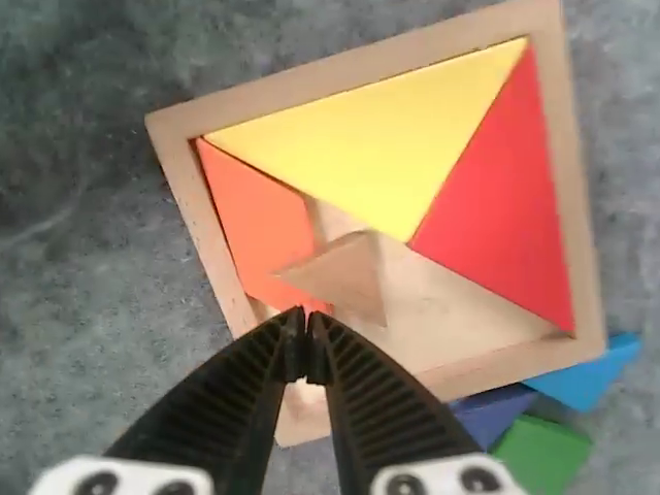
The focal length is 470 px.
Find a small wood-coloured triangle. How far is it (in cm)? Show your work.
Position in the image: (344, 276)
Edges: (329, 302), (361, 231)
Size in the image = √((361 − 329)² + (302 − 231)²) = 78 px
Real size ≈ 2.5 cm
Depth = focal length × real size ÷ size in the image = 470 × 2.5 ÷ 78 = 15.1 cm
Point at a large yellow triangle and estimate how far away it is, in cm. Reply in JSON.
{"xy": [370, 134], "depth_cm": 13.6}
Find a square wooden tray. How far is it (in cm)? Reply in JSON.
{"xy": [182, 134], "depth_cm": 13.4}
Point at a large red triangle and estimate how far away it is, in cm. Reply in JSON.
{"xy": [505, 196], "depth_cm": 14.4}
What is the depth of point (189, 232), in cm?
15.1
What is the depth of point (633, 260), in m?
0.17
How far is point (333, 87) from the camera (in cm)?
13.2
